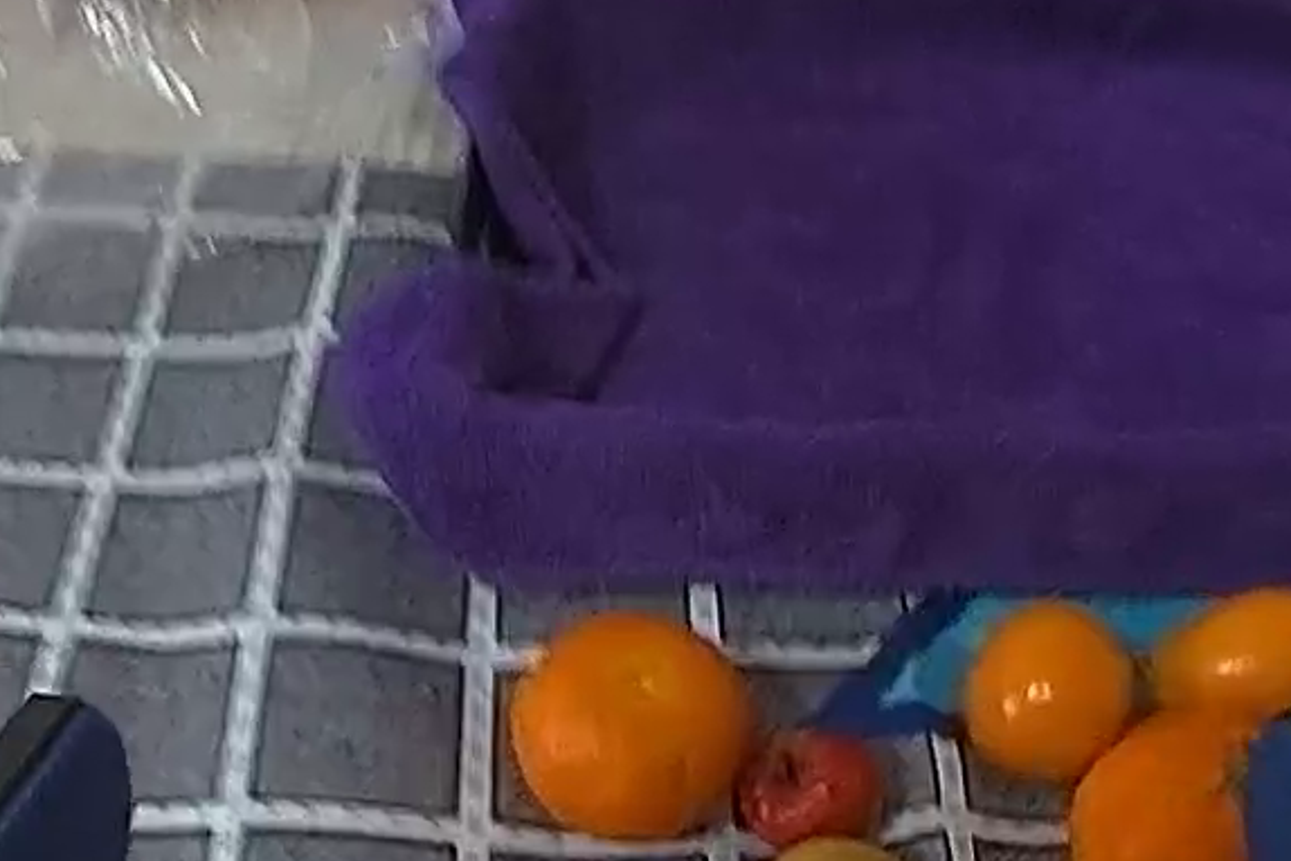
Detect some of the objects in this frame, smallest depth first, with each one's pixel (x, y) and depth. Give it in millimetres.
- orange fruit: [637, 727]; 214 mm
- red apple: [799, 785]; 218 mm
- orange fruit: [1049, 689]; 227 mm

